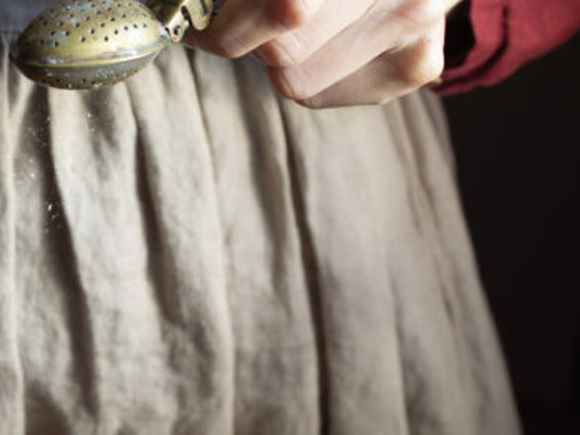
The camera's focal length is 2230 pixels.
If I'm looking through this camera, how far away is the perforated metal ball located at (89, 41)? 29 inches.
